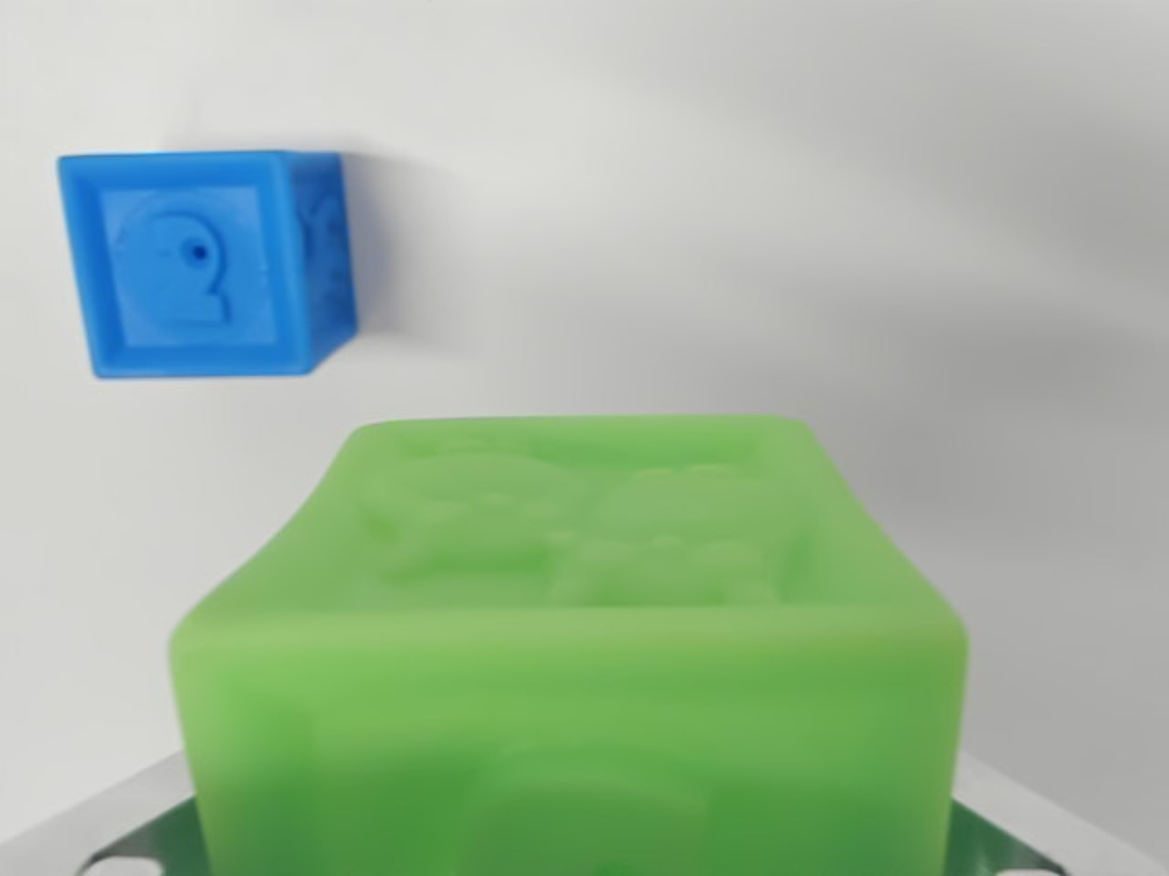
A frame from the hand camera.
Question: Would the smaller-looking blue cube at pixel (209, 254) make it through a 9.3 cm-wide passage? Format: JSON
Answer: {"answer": true}

